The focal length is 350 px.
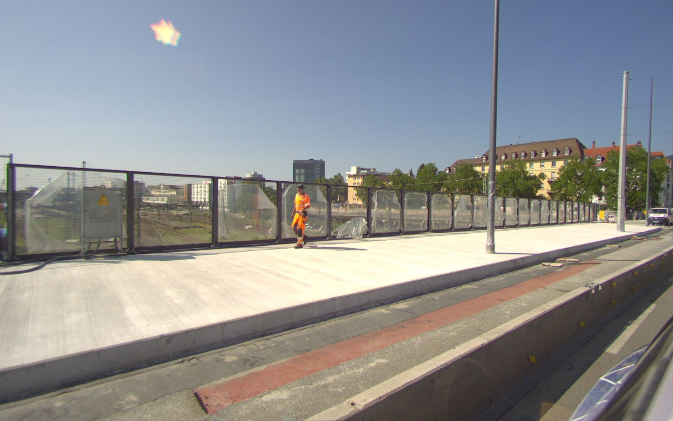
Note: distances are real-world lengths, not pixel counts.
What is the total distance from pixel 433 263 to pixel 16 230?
8576mm

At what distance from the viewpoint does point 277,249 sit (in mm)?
9098

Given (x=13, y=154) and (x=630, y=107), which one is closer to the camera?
(x=13, y=154)

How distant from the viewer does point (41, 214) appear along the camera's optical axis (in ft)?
23.2

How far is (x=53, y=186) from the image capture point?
7131 millimetres

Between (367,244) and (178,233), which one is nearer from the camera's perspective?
(178,233)

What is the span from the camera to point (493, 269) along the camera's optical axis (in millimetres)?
8388

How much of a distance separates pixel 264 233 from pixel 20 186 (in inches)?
213

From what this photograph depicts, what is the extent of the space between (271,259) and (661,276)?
8473mm

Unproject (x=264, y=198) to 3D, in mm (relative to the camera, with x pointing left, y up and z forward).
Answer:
(1990, 241, 10239)

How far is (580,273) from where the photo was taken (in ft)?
26.5

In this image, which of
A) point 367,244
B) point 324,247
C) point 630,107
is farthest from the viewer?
point 630,107

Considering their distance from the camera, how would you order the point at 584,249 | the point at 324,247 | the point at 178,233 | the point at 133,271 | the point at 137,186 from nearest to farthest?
the point at 133,271 → the point at 137,186 → the point at 178,233 → the point at 324,247 → the point at 584,249

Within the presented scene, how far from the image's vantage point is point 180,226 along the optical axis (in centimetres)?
874

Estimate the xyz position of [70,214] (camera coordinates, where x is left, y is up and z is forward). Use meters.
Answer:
(5.51, -0.17, 7.33)

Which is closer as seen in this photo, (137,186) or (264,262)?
(264,262)

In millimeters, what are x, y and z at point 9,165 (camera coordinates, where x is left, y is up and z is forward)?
(6077, 748, 6552)

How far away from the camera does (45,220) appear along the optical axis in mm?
7076

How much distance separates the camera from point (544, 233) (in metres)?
17.1

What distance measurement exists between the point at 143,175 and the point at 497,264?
8.73 metres

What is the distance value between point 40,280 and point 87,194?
2221 millimetres

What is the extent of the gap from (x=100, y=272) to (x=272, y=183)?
5340 mm

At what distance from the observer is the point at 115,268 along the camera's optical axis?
6.26 metres
